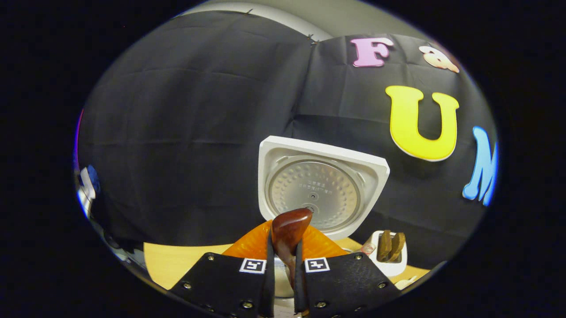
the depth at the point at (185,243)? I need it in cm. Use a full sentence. The estimated depth of the point at (185,243) from the camera is 72.6 cm.
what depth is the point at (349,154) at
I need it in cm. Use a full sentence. The distance between the lens and the point at (349,154) is 19.1 cm.
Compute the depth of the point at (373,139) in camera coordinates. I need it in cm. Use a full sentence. The picture puts the point at (373,139) at a depth of 46.3 cm.
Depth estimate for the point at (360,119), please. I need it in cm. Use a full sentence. The picture puts the point at (360,119) at a depth of 50.3 cm.
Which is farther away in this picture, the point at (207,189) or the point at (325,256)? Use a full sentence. In terms of distance to the camera, between the point at (207,189) and the point at (325,256) the larger belongs to the point at (207,189).
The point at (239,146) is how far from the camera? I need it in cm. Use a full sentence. In this image, the depth of the point at (239,146) is roughly 72.6 cm.
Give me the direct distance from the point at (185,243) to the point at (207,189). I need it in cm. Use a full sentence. The point at (185,243) and the point at (207,189) sit about 66.2 cm from each other.
